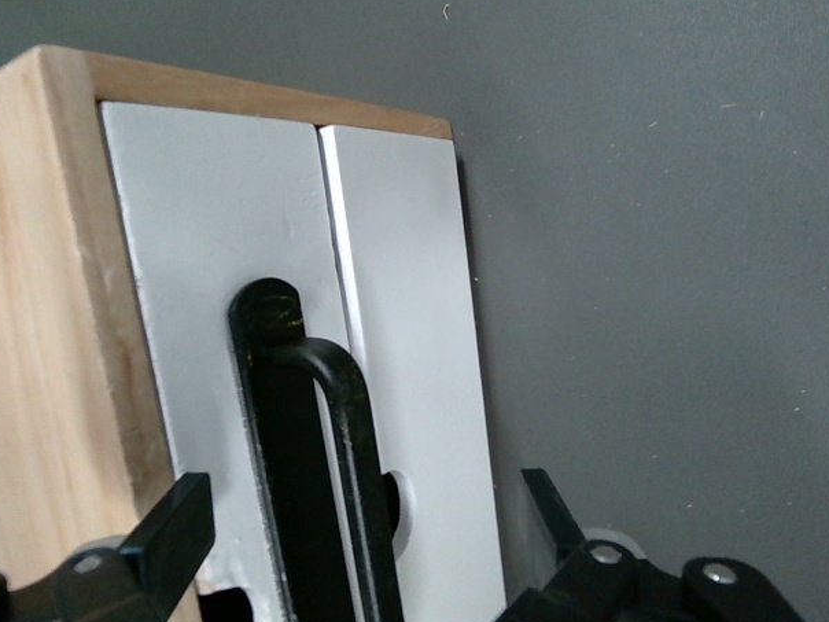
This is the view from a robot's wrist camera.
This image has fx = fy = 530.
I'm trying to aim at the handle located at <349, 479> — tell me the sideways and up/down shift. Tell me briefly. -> Just 5 mm to the left and 11 mm up.
